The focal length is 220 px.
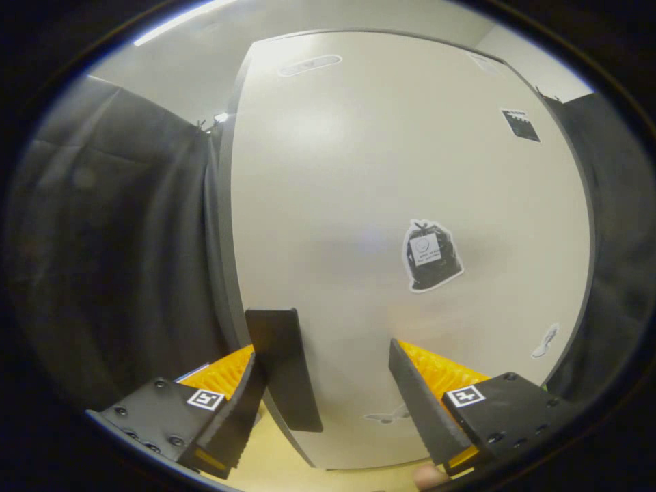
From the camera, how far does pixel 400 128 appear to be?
5.24 inches

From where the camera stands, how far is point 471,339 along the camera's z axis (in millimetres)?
118

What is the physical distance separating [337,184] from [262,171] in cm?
5.6

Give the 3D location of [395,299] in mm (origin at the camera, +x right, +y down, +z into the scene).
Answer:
(41, 37, 128)

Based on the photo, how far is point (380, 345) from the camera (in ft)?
0.420

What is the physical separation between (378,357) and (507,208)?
150mm

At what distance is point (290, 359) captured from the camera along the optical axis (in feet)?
0.371

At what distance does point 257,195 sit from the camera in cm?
14.5

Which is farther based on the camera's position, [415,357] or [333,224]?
[333,224]

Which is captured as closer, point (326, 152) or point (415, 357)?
point (415, 357)

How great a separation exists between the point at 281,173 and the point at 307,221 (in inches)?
1.71

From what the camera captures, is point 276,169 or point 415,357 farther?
point 276,169

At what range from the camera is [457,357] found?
0.119 m

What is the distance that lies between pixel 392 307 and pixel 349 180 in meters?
0.095

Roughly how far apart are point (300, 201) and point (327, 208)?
19mm

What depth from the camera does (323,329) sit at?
13.4 centimetres

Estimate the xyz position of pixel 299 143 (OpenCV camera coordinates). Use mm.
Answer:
(-21, -84, 143)

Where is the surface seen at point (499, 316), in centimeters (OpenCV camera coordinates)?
(12.0, 5.5, 11.6)

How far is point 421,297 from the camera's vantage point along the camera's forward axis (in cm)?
12.6

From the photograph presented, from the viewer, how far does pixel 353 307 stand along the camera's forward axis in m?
0.132

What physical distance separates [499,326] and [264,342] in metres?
0.160
